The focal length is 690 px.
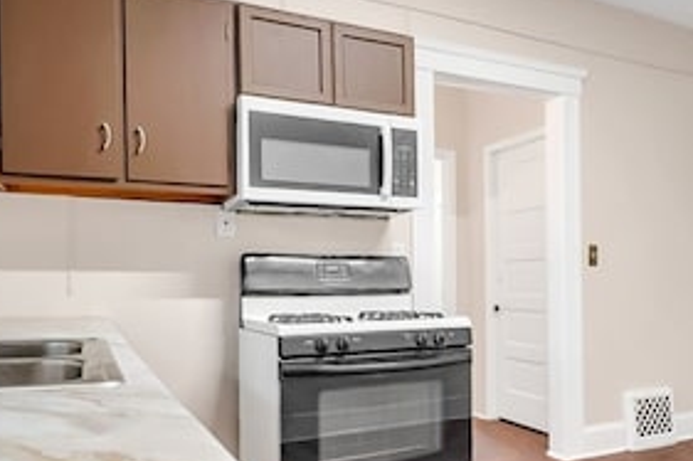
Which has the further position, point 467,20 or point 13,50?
point 467,20

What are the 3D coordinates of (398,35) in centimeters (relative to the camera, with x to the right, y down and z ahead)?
(25, -85, 314)

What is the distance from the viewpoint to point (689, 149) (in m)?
4.20

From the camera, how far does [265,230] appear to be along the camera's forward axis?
10.4 ft

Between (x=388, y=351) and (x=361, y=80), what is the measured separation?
1.19 meters

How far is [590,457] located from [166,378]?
229 cm

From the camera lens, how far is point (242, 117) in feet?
9.22

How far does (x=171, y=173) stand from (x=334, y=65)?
78 cm

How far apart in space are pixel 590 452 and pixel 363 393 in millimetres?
1890

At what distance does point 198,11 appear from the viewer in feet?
9.45

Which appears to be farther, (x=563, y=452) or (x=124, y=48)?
(x=563, y=452)

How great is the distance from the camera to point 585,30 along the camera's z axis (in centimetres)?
395

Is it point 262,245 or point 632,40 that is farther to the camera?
point 632,40

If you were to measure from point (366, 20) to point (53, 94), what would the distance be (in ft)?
4.62

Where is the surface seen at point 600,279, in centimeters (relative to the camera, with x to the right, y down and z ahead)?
(151, 29, 387)

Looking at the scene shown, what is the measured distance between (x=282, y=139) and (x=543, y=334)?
2.44m

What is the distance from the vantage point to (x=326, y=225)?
128 inches

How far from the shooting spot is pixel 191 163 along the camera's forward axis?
282cm

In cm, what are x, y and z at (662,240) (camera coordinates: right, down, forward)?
(200, 6, 406)

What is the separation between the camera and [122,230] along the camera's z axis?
3016 millimetres

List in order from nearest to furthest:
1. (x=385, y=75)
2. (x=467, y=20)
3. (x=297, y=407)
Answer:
(x=297, y=407) → (x=385, y=75) → (x=467, y=20)

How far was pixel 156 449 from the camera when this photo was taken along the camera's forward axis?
0.73 m

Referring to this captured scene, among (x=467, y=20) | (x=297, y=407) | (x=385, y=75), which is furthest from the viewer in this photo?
(x=467, y=20)
